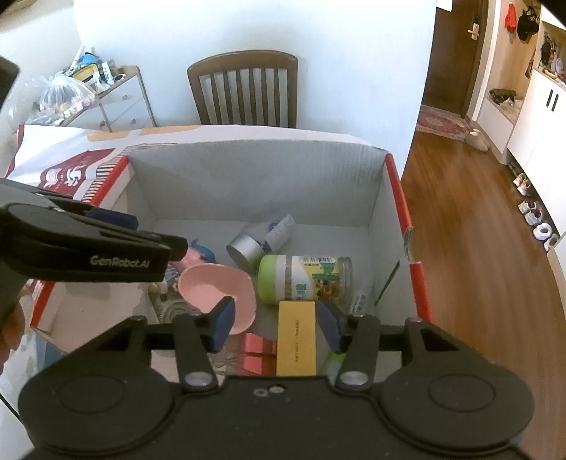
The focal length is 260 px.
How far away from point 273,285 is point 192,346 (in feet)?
0.500

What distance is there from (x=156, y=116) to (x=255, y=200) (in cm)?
124.4

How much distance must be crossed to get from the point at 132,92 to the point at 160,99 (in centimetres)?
16.6

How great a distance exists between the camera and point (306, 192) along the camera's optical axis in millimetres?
274

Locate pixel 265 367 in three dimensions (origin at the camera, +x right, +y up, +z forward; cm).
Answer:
(-1.0, -10.3, 20.0)

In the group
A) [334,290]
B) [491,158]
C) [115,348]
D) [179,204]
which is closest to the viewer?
[115,348]

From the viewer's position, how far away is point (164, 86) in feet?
3.380

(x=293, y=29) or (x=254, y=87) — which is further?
(x=254, y=87)

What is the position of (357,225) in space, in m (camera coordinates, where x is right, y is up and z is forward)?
(0.094, 0.019, 0.300)

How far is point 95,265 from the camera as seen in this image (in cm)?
8.8

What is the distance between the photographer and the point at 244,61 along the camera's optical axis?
879 mm

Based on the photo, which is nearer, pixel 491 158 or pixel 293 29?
pixel 293 29

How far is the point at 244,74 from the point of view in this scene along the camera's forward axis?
37.33 inches

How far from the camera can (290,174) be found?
0.852 feet

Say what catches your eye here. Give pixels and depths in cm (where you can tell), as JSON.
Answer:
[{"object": "yellow block", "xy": [295, 340], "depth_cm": 19.7}, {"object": "pink bowl", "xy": [219, 290]}, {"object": "red-edged cardboard box", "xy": [398, 198], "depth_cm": 18.7}, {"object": "green-capped jar", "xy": [304, 280], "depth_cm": 21.8}, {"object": "silver-capped clear tube", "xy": [255, 241]}]

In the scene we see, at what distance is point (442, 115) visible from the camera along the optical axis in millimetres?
2058

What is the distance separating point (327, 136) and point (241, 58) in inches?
29.02

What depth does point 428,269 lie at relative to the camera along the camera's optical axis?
44.38 inches
